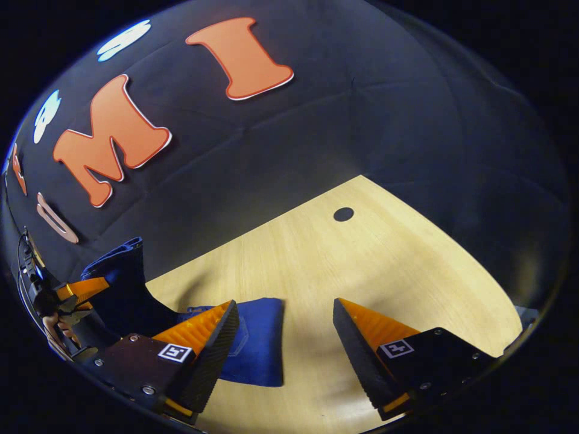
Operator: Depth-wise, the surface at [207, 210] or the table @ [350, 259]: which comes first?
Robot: Comparing how far the surface at [207, 210] and the table @ [350, 259] are from the camera, the nearer is the table @ [350, 259].
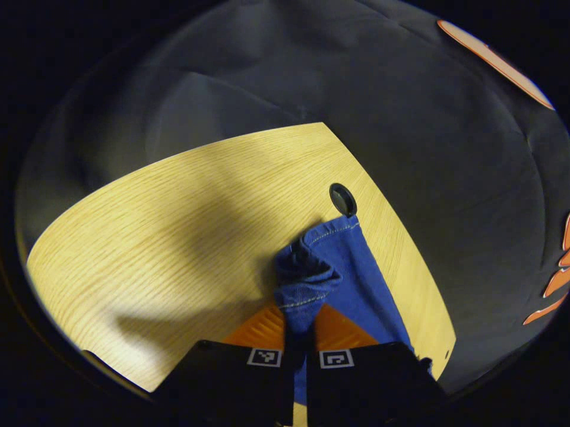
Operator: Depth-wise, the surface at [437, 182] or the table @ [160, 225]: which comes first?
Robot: Comparing how far the surface at [437, 182] and the table @ [160, 225] are from the camera, the nearer is the table @ [160, 225].
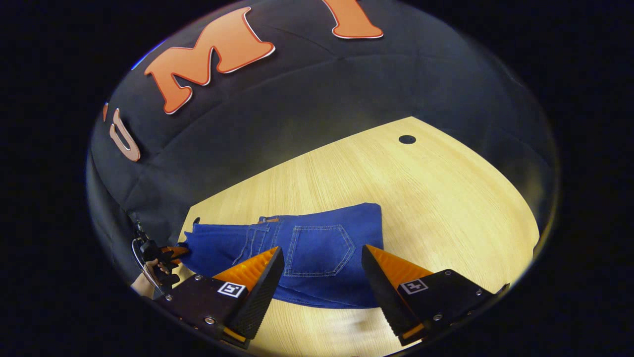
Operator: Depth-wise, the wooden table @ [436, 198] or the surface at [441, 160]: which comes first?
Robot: Comparing how far the wooden table @ [436, 198] and the surface at [441, 160] are from the camera, the nearer is the wooden table @ [436, 198].
